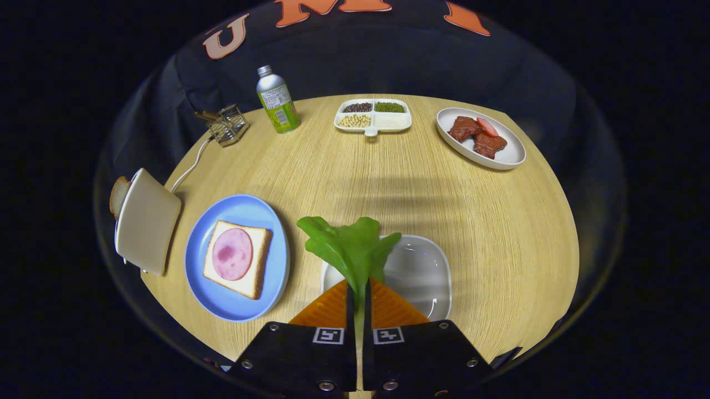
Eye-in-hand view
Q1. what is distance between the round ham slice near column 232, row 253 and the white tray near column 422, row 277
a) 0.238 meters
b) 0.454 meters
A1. a)

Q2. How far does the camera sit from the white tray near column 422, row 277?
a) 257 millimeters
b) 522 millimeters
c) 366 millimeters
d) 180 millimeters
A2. d)

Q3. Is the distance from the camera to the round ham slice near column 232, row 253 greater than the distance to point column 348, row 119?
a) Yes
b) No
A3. b)

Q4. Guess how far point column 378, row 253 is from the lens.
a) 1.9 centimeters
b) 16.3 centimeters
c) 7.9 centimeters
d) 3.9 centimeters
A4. b)

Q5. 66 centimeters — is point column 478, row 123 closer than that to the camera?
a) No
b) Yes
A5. b)

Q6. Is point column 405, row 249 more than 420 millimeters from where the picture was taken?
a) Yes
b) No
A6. b)

